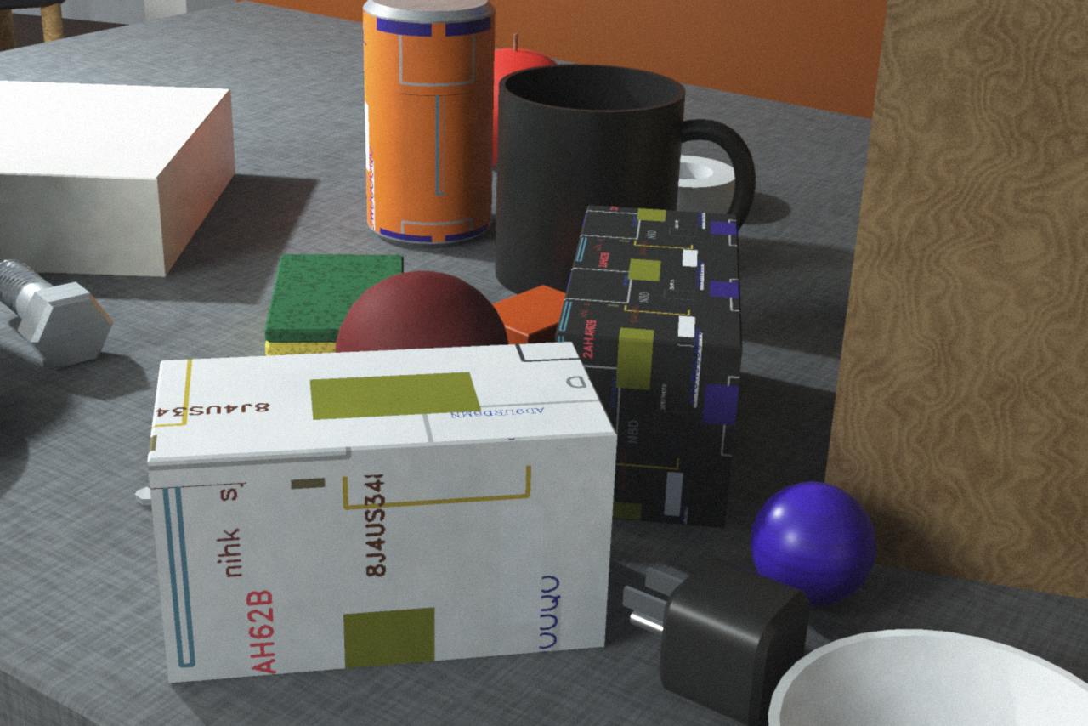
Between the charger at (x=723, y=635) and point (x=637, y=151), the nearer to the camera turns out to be the charger at (x=723, y=635).
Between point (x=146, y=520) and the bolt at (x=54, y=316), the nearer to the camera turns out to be point (x=146, y=520).
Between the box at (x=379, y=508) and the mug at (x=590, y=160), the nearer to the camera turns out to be the box.
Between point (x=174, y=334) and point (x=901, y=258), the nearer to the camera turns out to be point (x=901, y=258).
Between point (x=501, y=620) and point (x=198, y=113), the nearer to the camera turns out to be point (x=501, y=620).
